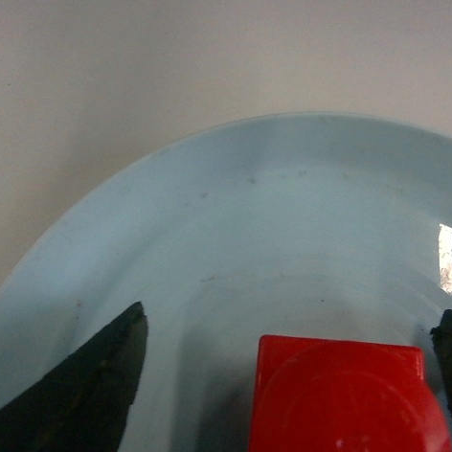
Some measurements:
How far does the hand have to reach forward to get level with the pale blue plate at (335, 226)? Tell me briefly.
Roughly 30 mm.
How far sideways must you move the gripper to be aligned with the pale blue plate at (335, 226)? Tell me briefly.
Something like 16 mm right.
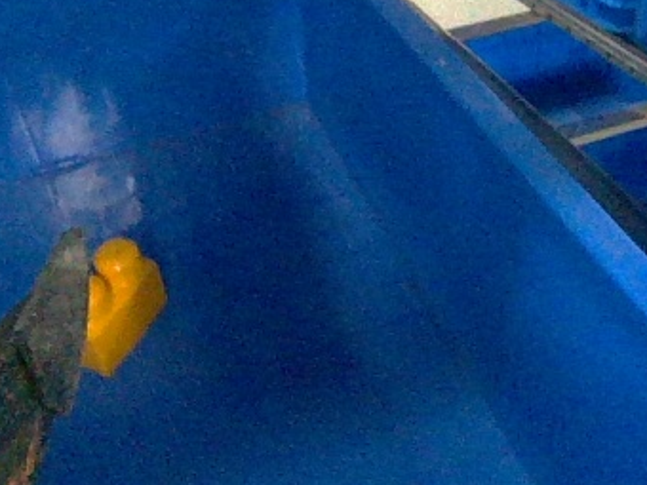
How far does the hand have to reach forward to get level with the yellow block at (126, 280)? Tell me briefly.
Roughly 281 mm.
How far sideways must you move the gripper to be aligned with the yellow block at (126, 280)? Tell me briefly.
Something like 126 mm left.
